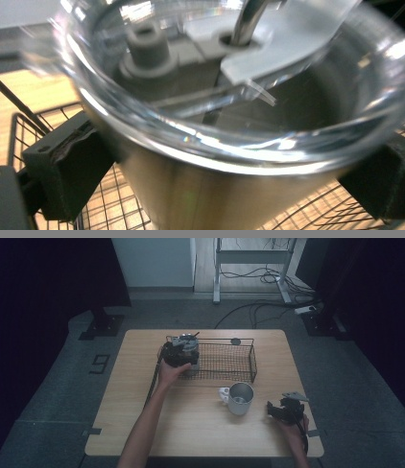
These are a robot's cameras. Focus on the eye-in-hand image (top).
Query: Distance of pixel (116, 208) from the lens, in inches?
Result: ~6.9 inches
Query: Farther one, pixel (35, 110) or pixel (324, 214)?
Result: pixel (35, 110)
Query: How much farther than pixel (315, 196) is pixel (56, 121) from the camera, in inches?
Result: ~1.2 inches
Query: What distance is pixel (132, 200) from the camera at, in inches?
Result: ~7.1 inches
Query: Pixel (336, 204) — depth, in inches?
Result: ~7.5 inches
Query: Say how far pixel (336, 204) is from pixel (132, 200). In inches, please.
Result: ~7.3 inches
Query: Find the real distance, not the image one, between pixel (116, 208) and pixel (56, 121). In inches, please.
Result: ~4.9 inches
